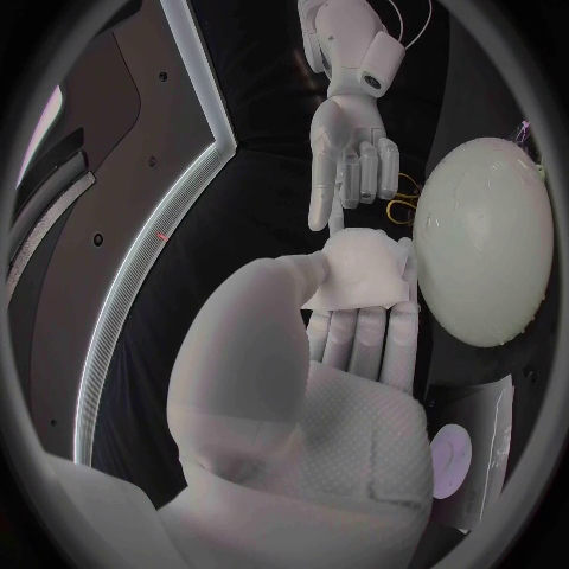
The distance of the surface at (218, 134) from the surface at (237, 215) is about 82.7 cm.
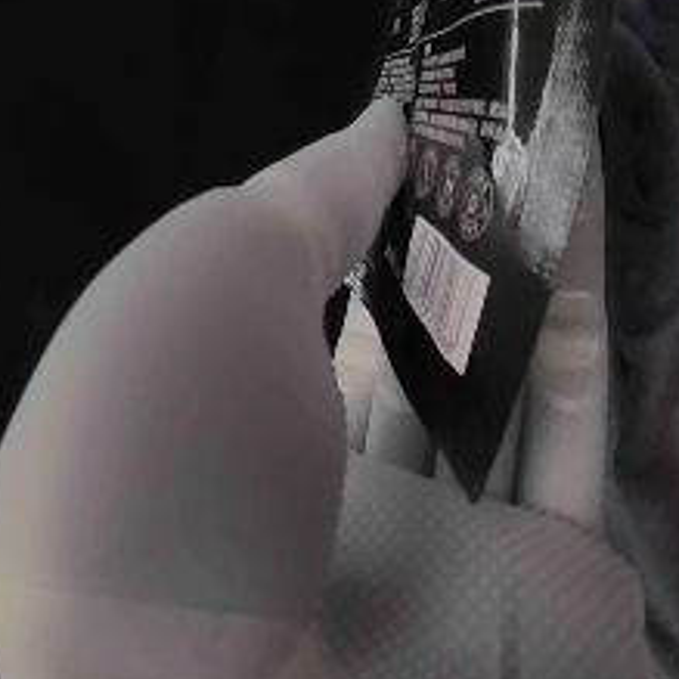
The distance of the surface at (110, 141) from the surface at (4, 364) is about 41.8 cm.
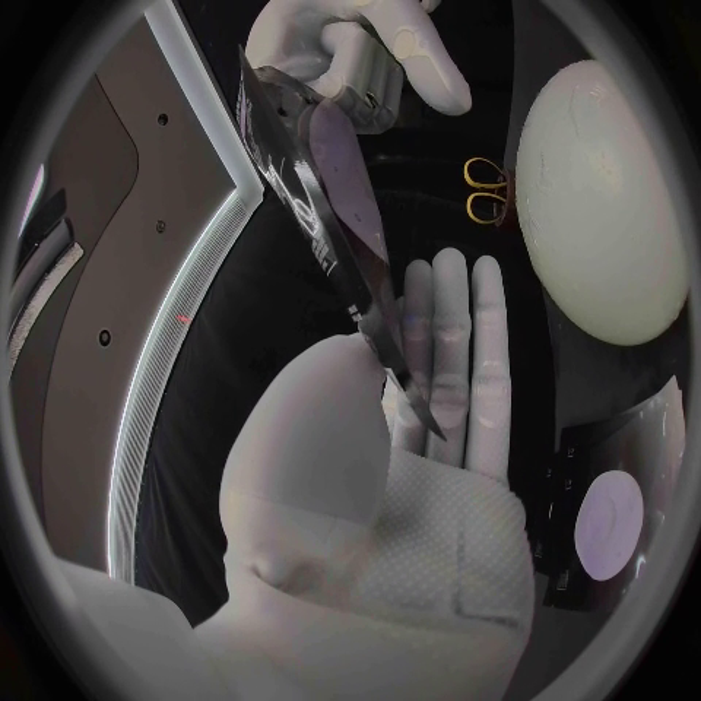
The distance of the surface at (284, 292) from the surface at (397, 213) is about 62.7 cm.
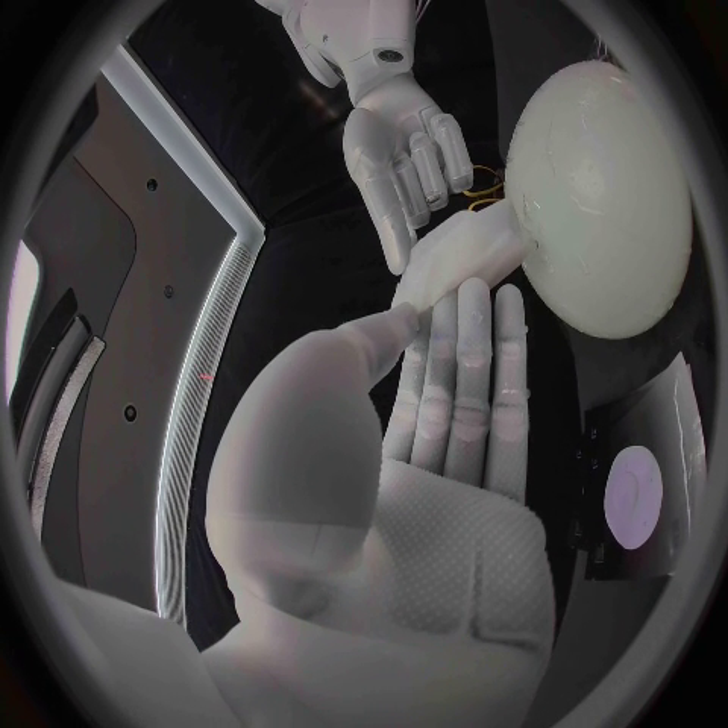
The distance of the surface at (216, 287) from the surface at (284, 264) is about 51.7 cm.
